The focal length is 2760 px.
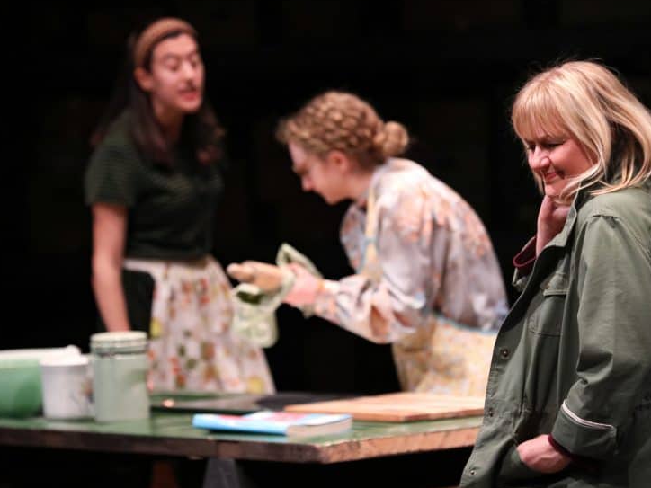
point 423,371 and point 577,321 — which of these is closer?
point 577,321

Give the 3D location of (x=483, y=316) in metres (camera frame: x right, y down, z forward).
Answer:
(0.38, 0.17, 6.56)

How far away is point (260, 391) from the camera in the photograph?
317 inches

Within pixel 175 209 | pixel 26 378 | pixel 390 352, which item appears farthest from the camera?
pixel 390 352

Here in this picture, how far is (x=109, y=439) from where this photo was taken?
5.71 meters

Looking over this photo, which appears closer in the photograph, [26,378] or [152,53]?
[26,378]

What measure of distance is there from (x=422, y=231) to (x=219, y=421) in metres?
1.01

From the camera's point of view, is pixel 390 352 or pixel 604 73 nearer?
pixel 604 73

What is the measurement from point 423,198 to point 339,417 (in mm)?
1090

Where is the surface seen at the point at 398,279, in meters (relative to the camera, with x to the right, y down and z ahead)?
(0.17, 0.08, 6.30)

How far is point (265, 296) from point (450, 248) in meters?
0.47

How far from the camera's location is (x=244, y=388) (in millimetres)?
8047

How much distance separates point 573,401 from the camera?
4.24 m

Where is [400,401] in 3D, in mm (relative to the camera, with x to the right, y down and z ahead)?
(166, 348, 6101)

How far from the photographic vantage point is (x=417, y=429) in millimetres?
5492

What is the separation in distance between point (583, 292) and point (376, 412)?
1.52 metres

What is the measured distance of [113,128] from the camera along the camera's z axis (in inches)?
318

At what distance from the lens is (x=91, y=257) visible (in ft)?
36.8

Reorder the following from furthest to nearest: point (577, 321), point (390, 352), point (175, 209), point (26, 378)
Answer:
point (390, 352) > point (175, 209) > point (26, 378) > point (577, 321)

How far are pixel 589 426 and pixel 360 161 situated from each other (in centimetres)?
255

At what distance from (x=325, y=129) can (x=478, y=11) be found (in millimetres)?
3845

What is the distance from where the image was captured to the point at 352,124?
6635 millimetres

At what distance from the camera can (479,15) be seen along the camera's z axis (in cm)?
1038
